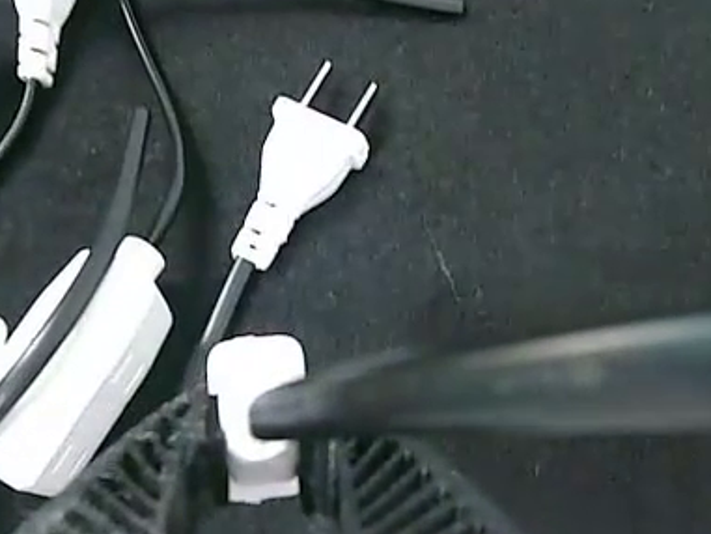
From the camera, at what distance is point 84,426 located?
6.52 inches

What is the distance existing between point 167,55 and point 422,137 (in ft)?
0.22

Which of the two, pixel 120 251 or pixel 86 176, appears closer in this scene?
pixel 120 251

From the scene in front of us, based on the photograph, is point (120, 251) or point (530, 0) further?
point (530, 0)

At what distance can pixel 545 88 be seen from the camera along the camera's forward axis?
21.1 centimetres

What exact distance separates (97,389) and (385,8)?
0.12 metres

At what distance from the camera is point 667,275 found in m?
0.20

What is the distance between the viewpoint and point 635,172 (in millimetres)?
204

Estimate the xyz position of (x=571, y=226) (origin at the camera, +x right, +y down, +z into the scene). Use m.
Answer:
(0.050, -0.009, 0.200)

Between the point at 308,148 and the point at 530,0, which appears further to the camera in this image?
the point at 530,0

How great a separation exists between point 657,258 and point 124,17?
144 millimetres

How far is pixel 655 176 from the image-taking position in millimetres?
204

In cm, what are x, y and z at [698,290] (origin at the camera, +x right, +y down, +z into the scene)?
(7.7, 0.5, 19.5)

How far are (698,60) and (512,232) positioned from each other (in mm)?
64

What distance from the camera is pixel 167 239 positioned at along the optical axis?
0.656 ft

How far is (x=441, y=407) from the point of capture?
2.88 inches

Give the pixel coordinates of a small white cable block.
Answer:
(252, 404)

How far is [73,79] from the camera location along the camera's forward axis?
214mm
